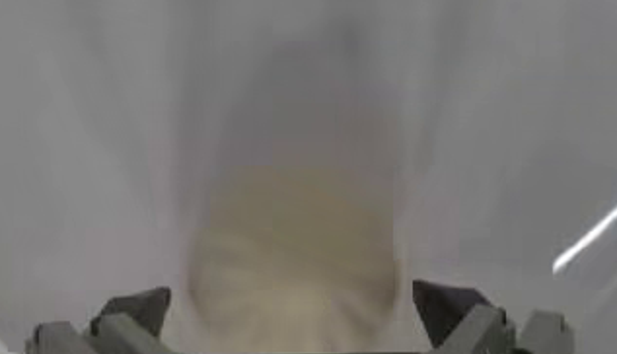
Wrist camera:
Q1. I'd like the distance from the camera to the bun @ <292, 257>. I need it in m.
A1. 0.254 meters.

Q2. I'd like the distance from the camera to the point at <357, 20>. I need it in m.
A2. 0.256 meters.

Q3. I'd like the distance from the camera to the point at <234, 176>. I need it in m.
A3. 0.253 meters.

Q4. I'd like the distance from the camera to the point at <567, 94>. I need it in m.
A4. 0.271 meters.

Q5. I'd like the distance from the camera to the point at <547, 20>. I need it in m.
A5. 0.267 meters.

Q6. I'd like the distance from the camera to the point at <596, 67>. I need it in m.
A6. 0.270 meters.

